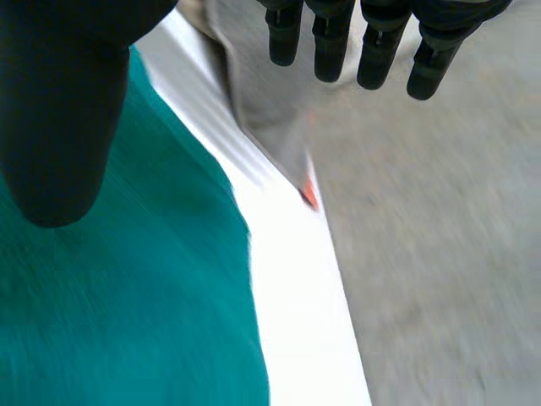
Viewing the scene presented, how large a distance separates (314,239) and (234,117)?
0.253m

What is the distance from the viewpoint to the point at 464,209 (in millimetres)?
606

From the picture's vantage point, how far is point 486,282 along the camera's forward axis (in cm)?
54.2

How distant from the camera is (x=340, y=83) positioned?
885 millimetres

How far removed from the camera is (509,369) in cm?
48.2

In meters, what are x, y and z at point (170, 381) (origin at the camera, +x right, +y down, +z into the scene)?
(-0.053, 0.099, 0.180)

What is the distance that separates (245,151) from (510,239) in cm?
47.3

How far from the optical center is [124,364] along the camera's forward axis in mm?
162

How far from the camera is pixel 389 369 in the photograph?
0.554m

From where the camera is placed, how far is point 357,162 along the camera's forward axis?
0.761 metres

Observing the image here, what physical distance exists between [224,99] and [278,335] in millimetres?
272

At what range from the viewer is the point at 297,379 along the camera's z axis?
317mm

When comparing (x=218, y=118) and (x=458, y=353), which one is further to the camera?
(x=458, y=353)

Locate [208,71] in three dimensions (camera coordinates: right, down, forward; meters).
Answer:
(-0.069, -0.150, 0.386)

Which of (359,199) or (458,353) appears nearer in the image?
(458,353)

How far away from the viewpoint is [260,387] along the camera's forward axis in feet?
0.827

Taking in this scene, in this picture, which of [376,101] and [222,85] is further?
[376,101]

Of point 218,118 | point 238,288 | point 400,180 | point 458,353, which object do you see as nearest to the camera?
point 238,288

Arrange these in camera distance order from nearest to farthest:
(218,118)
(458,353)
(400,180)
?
1. (218,118)
2. (458,353)
3. (400,180)

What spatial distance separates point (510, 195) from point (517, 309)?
19.5 centimetres

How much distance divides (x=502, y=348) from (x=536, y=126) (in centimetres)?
40.4

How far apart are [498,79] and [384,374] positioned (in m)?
0.628

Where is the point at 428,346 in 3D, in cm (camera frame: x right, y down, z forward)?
(26.3, 23.9, 54.1)
